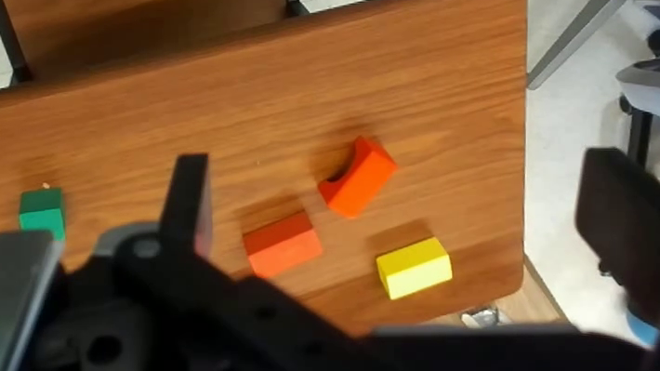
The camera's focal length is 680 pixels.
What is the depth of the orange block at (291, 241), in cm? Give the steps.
Physical size: about 6.0 cm
Edge pixels: (249, 258), (315, 232)
Size in the image = sqrt((315 - 249)^2 + (258 - 232)^2) = 71 px
Depth = focal length * physical size / size in the image = 680 * 6.0 / 71 = 57.5 cm
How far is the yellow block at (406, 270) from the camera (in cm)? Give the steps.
Physical size: about 6.5 cm
Edge pixels: (381, 279), (448, 256)
Size in the image = sqrt((448 - 381)^2 + (279 - 256)^2) = 71 px
Depth = focal length * physical size / size in the image = 680 * 6.5 / 71 = 62.3 cm
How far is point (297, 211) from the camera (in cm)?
59.0
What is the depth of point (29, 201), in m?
0.521
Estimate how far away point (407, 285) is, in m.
0.634
